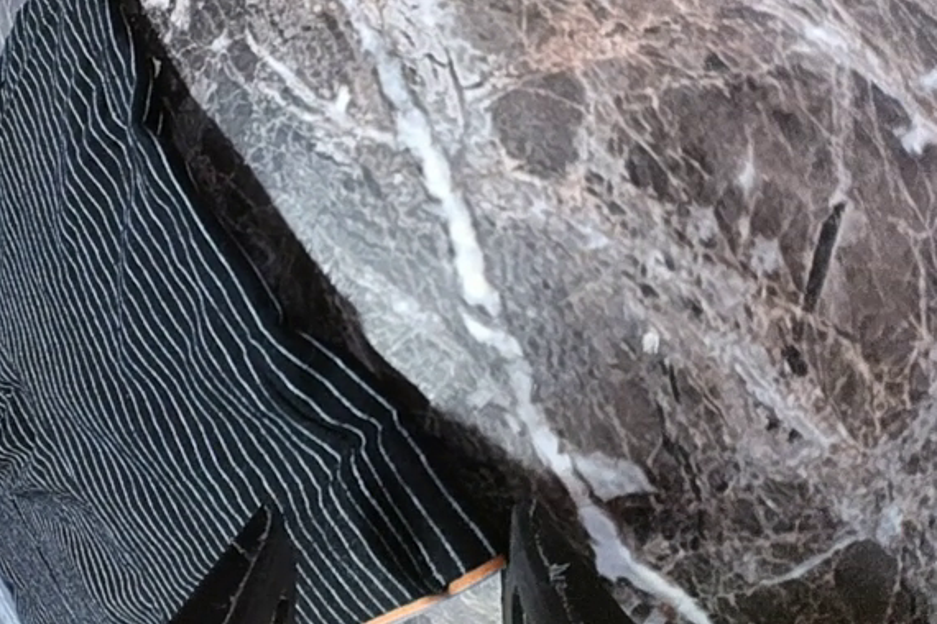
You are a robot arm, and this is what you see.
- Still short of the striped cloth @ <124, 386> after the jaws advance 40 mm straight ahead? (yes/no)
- yes
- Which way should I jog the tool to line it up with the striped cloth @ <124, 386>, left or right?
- left
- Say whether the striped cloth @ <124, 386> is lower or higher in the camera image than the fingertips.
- higher
